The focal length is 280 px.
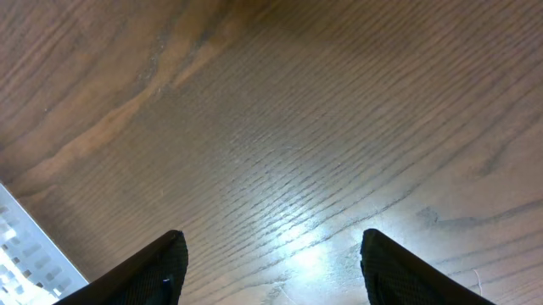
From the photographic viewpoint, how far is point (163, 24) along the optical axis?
0.189 meters

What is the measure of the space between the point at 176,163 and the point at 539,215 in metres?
0.270

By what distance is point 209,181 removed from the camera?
0.713 feet

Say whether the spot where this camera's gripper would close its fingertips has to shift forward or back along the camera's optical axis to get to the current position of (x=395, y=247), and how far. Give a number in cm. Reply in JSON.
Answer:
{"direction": "back", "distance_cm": 1.8}

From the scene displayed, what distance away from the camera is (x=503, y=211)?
0.653ft

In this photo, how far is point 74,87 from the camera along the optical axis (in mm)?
208

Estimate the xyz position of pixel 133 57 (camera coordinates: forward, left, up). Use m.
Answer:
(0.198, 0.098, 0.068)

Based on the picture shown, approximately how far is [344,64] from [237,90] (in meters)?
0.075

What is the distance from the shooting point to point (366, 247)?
9.1 cm

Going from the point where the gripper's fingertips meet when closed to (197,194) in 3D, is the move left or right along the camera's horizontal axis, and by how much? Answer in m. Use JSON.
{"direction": "left", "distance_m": 0.058}

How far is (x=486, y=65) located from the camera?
0.175 meters

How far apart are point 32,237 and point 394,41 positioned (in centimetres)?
33.9

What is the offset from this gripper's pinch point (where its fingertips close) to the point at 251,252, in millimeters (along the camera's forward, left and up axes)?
(136, 15, -51)

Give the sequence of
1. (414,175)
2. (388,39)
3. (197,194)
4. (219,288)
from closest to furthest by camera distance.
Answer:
(388,39)
(414,175)
(197,194)
(219,288)

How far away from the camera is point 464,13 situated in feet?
0.554

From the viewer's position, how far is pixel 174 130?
0.209 meters

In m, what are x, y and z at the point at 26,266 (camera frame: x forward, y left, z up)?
(0.242, 0.214, -0.102)

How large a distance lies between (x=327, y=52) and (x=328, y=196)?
0.104 m

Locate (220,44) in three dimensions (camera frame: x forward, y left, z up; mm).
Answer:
(189, 34, 74)

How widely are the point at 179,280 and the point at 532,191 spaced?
0.786 feet

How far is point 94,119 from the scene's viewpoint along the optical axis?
0.214 meters

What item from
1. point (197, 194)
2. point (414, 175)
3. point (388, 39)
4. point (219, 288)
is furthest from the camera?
point (219, 288)

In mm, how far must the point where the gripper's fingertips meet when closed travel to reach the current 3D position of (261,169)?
117

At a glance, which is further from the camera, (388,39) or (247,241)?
(247,241)

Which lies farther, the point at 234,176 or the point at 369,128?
the point at 234,176

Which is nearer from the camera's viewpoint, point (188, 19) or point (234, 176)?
point (188, 19)

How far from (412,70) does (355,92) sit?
39 millimetres
